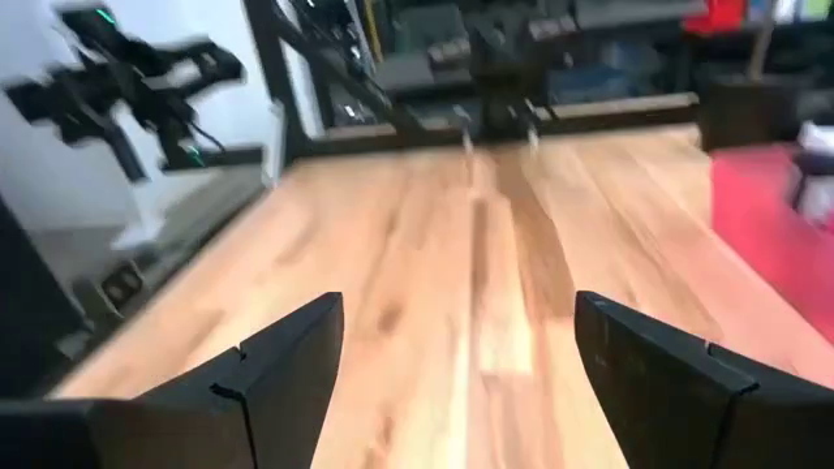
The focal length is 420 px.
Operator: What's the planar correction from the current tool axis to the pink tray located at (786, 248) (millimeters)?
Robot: The sideways and vertical offset from the gripper's axis to the pink tray located at (786, 248) is 243 mm right and 56 mm down.
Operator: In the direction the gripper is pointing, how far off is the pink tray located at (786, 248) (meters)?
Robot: The pink tray located at (786, 248) is 0.177 m ahead.
